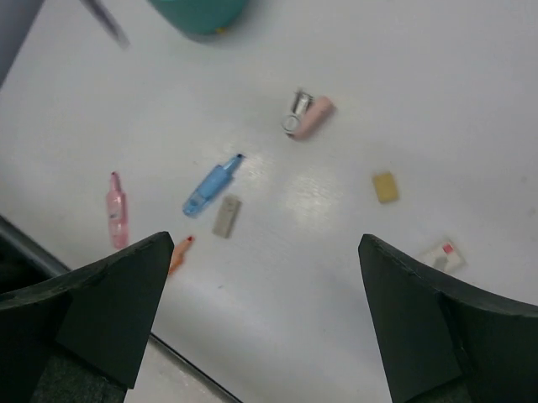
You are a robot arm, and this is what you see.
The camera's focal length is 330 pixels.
the grey eraser located at column 230, row 205 left/right from fingers: 5.7 centimetres to the left
the pink pen located at column 116, row 199 left or right of hand: Left
the small tan eraser located at column 385, row 186 left-right offset from the fingertips: 13.6 centimetres to the right
TCP approach distance the orange pen located at column 183, row 245: 16.3 centimetres
the pink pen located at column 116, row 199 camera range: 49.2 centimetres
the grey eraser located at column 230, row 205 approach depth from the jaw tips: 19.8 centimetres
